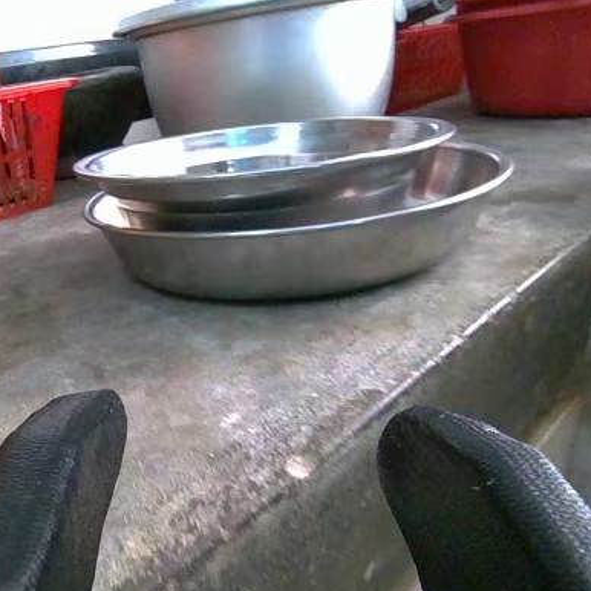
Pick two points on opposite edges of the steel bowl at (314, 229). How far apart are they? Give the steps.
Real size ≈ 14.0 cm
Endpoints: (120, 257), (481, 206)
Size in pixels = √((481 − 120)² + (257 − 206)²) = 365 px
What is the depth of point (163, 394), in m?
0.186
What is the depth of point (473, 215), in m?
0.233
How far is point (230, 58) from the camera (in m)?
0.426
